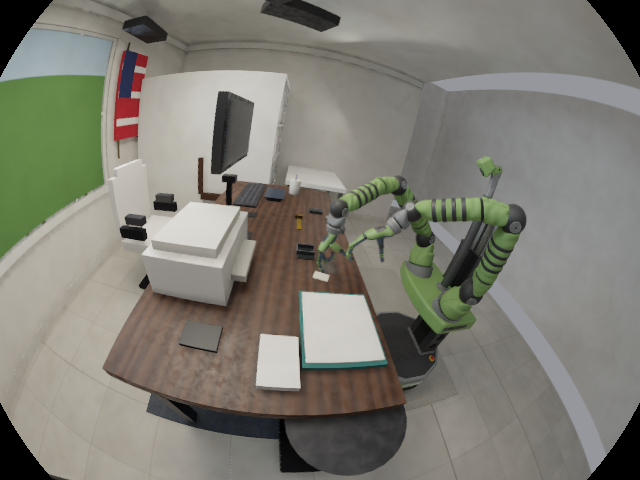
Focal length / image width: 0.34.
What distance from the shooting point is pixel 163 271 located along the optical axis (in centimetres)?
61.1

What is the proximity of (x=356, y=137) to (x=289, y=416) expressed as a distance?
3.485 metres

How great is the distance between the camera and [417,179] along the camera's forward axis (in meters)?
5.435

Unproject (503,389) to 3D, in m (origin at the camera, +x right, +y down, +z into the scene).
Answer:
(1.698, 1.383, 1.131)

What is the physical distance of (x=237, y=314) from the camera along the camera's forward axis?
27.32 inches

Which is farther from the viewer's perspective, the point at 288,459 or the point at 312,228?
the point at 312,228

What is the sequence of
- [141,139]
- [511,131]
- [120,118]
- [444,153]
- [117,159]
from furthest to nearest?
[444,153]
[511,131]
[141,139]
[117,159]
[120,118]

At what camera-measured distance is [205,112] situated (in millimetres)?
1819

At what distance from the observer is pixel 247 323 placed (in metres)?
0.672

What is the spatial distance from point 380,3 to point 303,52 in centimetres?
175.5

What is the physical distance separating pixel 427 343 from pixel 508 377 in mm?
1332

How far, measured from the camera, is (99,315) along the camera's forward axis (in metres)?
1.054

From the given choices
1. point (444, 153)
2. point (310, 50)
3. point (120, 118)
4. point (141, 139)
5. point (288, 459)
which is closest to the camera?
point (288, 459)

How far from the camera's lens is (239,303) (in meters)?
0.740

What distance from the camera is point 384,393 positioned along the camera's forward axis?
20.59 inches

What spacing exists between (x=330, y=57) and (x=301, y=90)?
0.698 meters

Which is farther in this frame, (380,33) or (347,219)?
(347,219)

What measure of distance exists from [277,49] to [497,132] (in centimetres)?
420.2

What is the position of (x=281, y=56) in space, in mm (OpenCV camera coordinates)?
(-572, -2726, 2366)

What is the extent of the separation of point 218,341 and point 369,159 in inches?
134.58

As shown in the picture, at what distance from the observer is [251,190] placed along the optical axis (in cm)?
175.6

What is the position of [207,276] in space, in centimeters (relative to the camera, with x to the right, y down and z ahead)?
(-36.9, 12.0, 63.7)
